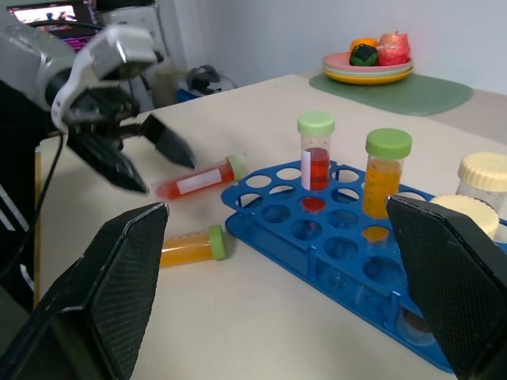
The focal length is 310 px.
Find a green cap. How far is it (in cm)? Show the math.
Position in the image: (386, 142)
Edges: (367, 141), (411, 145)
Span in pixels = sqrt((411 - 367)**2 + (145 - 141)**2) = 44 px
Actual span ~ 3.2 cm
Depth = focal length * actual span / span in pixels = 310 * 3.2 / 44 = 22.5 cm
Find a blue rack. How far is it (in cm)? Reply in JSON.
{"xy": [322, 247], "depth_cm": 25.4}
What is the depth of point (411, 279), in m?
0.086
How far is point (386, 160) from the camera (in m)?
0.242
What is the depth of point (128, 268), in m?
0.070
